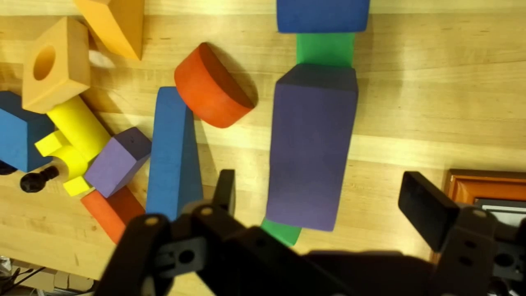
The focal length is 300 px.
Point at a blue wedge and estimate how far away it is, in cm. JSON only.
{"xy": [175, 152], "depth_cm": 30.6}
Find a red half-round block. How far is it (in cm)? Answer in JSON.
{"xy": [213, 89], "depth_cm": 26.3}
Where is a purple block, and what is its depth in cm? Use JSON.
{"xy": [310, 152], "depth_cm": 14.0}
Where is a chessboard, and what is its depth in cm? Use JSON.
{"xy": [492, 186], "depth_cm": 25.8}
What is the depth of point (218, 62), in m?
0.287
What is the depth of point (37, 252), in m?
0.499
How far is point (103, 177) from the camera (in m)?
0.341
